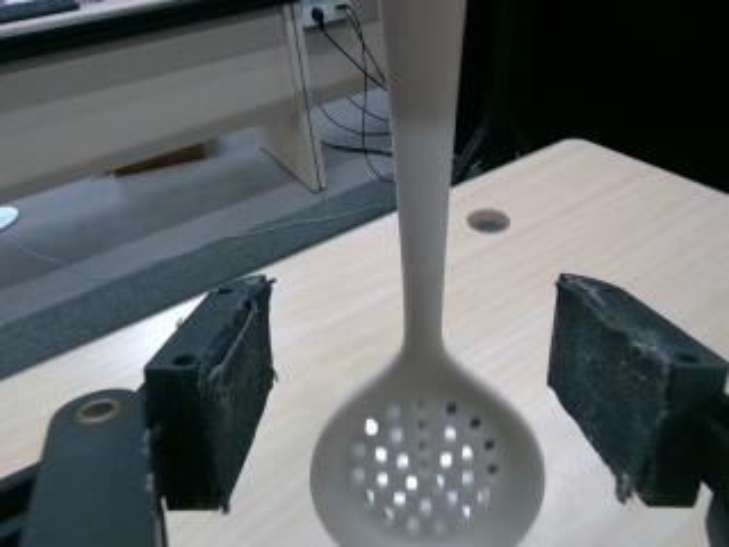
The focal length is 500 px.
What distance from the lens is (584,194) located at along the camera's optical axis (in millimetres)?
557

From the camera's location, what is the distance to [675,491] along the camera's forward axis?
7.3 centimetres

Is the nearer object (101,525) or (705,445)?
(101,525)

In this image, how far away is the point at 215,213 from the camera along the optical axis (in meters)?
1.595

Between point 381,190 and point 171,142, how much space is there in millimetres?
643

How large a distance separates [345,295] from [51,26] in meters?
1.031

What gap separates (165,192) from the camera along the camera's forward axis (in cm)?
171.7

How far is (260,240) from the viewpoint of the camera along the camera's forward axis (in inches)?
57.83

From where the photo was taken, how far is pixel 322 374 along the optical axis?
408 mm

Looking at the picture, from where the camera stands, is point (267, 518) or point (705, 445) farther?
point (267, 518)

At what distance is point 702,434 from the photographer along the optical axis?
6.9 centimetres

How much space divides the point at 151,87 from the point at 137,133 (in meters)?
0.123

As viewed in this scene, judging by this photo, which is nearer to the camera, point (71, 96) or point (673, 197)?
point (673, 197)

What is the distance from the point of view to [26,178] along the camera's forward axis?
47.76 inches

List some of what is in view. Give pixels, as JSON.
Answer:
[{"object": "skimmer spoon", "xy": [427, 463]}]

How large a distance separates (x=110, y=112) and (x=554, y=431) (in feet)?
4.129

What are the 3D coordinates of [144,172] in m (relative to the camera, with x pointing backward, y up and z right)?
(-1.838, 0.375, -0.812)

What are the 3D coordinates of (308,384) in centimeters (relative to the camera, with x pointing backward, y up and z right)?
(-40.2, -9.0, -4.5)
